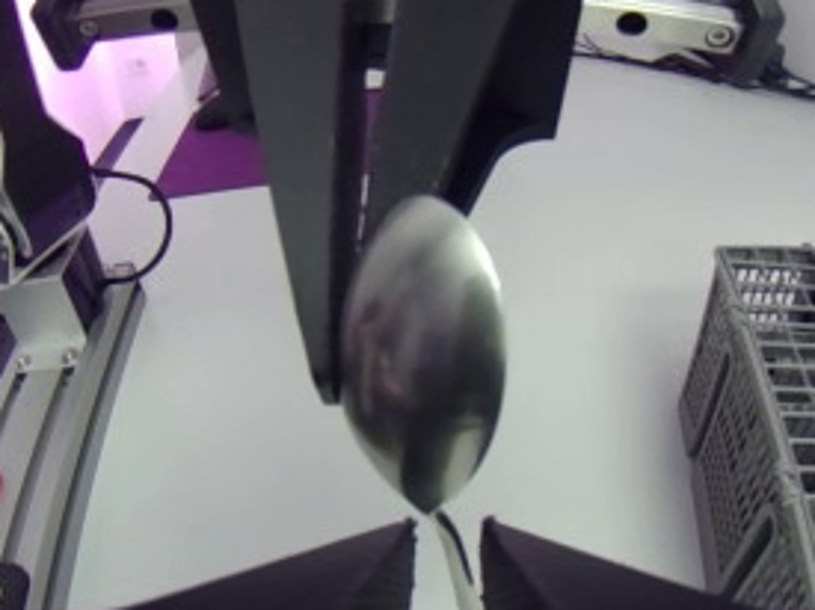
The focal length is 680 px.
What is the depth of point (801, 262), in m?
0.334
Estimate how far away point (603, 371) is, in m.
0.444
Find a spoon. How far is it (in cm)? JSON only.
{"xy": [419, 336], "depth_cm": 7.6}
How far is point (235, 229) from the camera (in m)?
0.588
